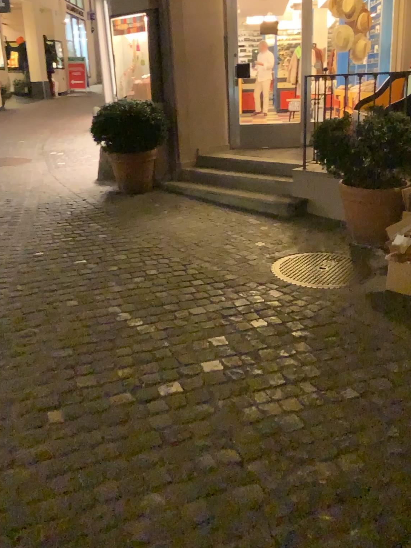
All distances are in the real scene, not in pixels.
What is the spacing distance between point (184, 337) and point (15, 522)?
4.51 feet

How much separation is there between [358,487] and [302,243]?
9.09 feet

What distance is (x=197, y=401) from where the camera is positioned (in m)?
2.49

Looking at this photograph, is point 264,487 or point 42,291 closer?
point 264,487

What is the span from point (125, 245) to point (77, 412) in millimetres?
2256

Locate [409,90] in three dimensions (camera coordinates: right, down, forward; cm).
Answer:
(165, -148, 449)

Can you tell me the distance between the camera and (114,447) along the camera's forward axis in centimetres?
221

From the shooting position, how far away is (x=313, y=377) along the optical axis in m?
2.65

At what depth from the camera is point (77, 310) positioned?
11.1 ft

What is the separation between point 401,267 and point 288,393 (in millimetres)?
1421

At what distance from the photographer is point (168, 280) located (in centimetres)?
382

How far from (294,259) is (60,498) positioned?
2.64 metres

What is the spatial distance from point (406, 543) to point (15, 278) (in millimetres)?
2997

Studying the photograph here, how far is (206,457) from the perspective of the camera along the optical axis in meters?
2.14

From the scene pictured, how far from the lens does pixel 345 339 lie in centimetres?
300

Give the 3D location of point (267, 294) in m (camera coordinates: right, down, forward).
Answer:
(0.39, 0.13, 3.58)

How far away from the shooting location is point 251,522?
72.5 inches

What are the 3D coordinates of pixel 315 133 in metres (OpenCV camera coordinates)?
(0.85, -1.08, 4.33)

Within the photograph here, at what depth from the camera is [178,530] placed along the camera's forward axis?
1812mm
